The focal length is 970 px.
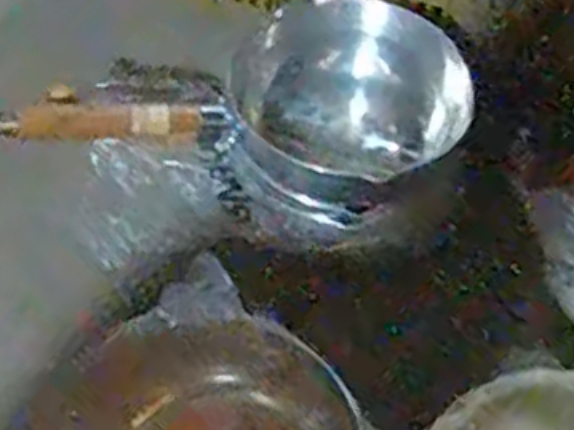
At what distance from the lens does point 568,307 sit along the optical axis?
893 millimetres

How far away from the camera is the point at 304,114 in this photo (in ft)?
2.91

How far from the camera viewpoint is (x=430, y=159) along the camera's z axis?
830mm

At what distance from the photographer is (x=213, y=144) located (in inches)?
33.13

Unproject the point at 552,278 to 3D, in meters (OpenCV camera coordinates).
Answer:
(0.238, 0.056, 0.895)

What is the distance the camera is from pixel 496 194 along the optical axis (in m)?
0.89

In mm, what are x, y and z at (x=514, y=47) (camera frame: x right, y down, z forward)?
(218, -162, 935)

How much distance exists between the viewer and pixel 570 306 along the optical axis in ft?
2.93

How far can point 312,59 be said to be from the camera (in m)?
0.86

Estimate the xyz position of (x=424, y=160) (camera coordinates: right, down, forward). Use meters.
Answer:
(0.117, -0.047, 0.837)

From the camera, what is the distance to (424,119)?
2.704ft

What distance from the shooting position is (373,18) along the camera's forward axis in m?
0.81
